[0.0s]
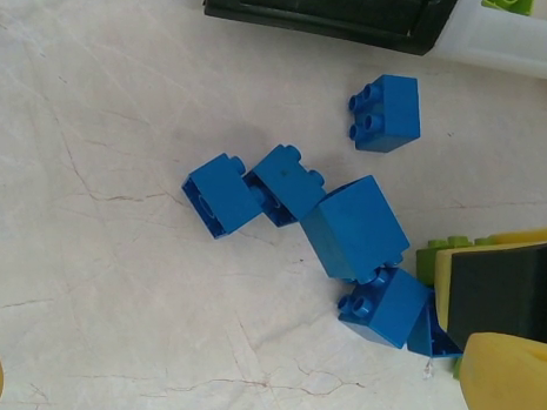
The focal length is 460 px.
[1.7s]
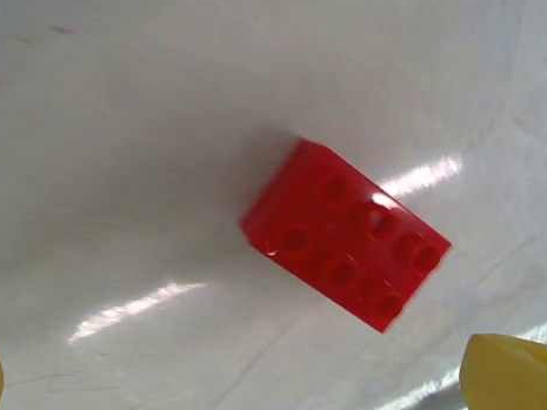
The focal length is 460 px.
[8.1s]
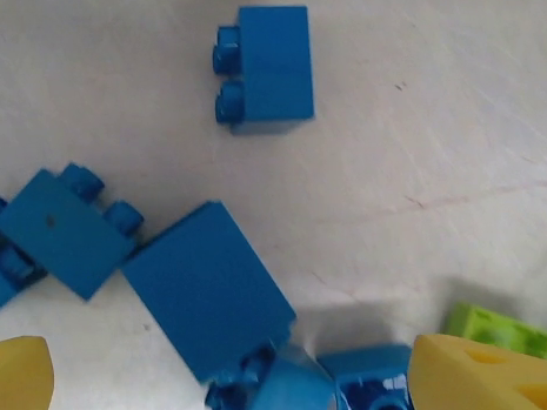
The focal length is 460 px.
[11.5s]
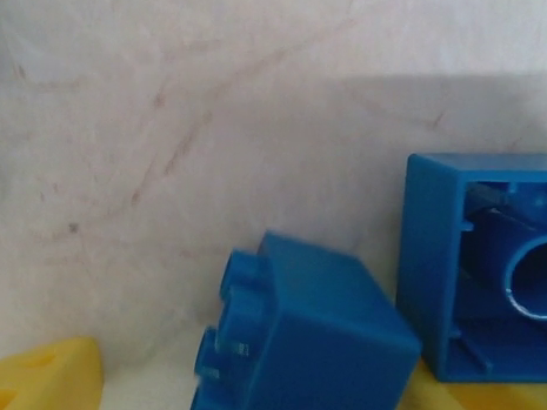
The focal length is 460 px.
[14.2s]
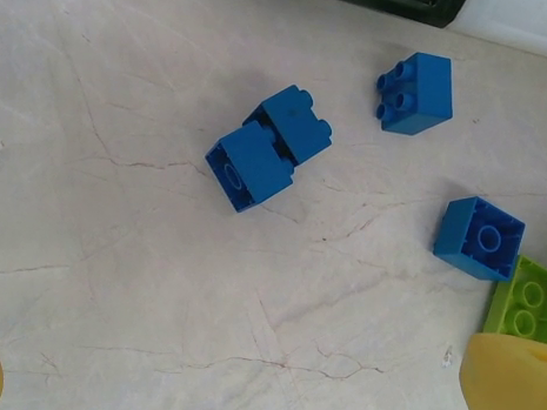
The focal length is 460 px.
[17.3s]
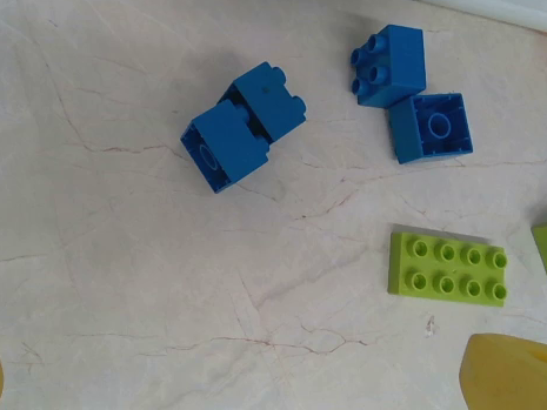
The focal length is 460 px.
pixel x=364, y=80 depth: 239 millimetres
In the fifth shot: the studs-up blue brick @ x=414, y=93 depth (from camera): 227 millimetres
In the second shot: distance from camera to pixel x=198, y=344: 141 millimetres
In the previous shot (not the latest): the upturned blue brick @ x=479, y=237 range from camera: 237 millimetres
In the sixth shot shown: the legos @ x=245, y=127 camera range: 192 millimetres
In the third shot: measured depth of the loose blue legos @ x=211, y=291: 121 millimetres
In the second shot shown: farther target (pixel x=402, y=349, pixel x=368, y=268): pixel x=402, y=349
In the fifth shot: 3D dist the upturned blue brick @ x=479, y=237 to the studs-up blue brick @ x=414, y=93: 78 millimetres
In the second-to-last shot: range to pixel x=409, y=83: 231 millimetres
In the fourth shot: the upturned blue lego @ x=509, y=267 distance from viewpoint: 68 millimetres
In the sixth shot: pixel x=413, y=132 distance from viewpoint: 234 millimetres
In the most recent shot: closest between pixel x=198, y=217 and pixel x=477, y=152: pixel x=198, y=217
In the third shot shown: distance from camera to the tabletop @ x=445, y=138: 169 millimetres
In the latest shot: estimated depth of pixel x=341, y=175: 241 millimetres
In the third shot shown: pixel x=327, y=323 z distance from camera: 161 millimetres
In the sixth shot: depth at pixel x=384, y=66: 226 millimetres
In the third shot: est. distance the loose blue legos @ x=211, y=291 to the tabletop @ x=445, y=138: 102 millimetres
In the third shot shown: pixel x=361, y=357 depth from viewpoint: 151 millimetres
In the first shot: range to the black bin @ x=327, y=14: 226 millimetres
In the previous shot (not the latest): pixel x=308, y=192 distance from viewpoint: 233 millimetres
